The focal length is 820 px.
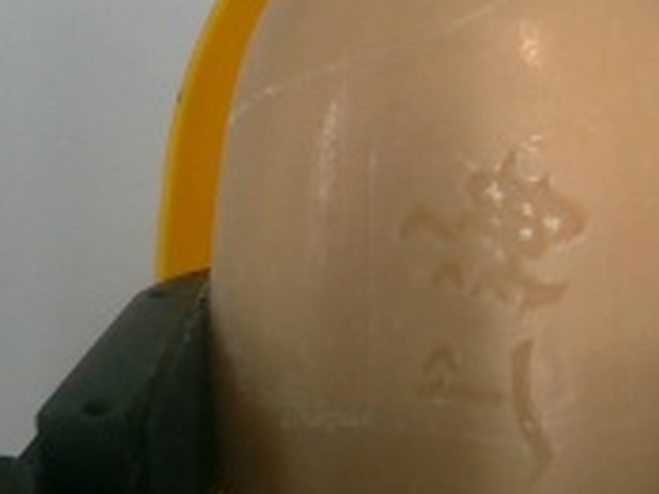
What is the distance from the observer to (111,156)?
0.541 ft

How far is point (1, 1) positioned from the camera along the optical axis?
170 mm

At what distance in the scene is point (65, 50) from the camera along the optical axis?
16.8 cm

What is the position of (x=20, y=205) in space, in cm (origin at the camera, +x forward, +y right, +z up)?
(16.5, -5.9, 0.8)

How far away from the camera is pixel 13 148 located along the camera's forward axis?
16.6cm

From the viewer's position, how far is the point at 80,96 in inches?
6.56

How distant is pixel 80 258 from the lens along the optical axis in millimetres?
163

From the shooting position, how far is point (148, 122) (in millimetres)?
165

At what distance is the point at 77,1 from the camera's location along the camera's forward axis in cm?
16.9

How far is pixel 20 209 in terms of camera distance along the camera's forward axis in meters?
0.17
